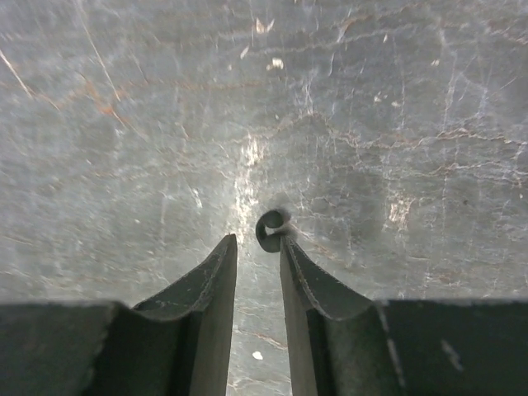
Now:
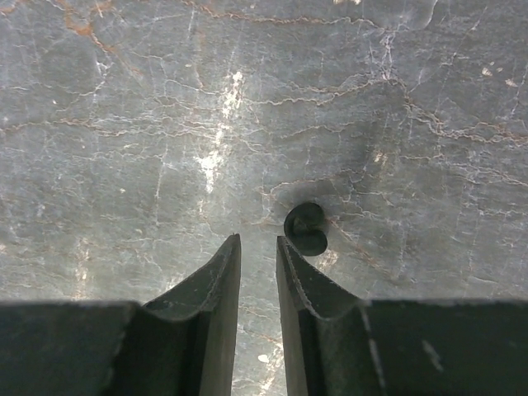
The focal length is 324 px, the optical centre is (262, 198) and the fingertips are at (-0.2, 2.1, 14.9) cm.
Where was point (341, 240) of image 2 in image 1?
[302, 239]
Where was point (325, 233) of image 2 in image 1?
[288, 234]
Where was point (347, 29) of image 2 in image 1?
[278, 84]
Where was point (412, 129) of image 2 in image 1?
[335, 146]
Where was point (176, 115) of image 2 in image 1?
[171, 159]
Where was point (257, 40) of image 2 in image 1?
[220, 100]
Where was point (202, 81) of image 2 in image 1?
[187, 133]
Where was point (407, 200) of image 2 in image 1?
[344, 200]
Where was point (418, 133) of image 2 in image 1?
[341, 148]
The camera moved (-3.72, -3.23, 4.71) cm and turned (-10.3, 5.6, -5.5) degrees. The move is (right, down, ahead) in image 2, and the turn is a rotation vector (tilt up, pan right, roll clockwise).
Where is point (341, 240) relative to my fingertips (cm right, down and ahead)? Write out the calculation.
Match in image 1: (302, 239)
Lens distortion: small
Without the rotation = (302, 239) rotated by (10.3, -5.6, 5.5) degrees = (269, 183)
Shift in x = 269 - 341 = -72 px
Pixels from centre = 269 - 262 = 7 px
Depth = (focal length · move right - pixels from centre · move ahead) / shift = (324 · (-3.72) - 7 · 4.71) / (-72) = (-1205.28 - 32.97) / (-72) = -1238.25 / (-72) = 17.2 cm
Right of the camera = (x - centre x) · depth / focal length = (341 - 262) · 17.2 / 324 = 4.2 cm
Down from the camera = (y - centre y) · depth / focal length = (240 - 198) · 17.2 / 324 = 2.2 cm
Offset = (right, down, depth) - fingertips = (4.2, 2.2, 17.2) - (-0.2, 2.1, 14.9) = (4.4, 0.1, 2.3) cm
If I closed now, would that point be between the fingertips? no
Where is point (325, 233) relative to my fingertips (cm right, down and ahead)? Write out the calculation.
Match in image 1: (288, 234)
Lens distortion: small
Without the rotation = (288, 234) rotated by (10.3, -5.6, 5.5) degrees = (255, 176)
Shift in x = 255 - 325 = -70 px
Pixels from centre = 255 - 262 = -7 px
Depth = (focal length · move right - pixels from centre · move ahead) / shift = (324 · (-3.72) - (-7) · 4.71) / (-70) = (-1205.28 - (-32.97)) / (-70) = -1172.31 / (-70) = 16.7 cm
Right of the camera = (x - centre x) · depth / focal length = (325 - 262) · 16.7 / 324 = 3.2 cm
Down from the camera = (y - centre y) · depth / focal length = (233 - 198) · 16.7 / 324 = 1.8 cm
Offset = (right, down, depth) - fingertips = (3.2, 1.8, 16.7) - (-0.2, 2.1, 14.9) = (3.4, -0.3, 1.8) cm
If I closed now, would that point be between the fingertips? maybe
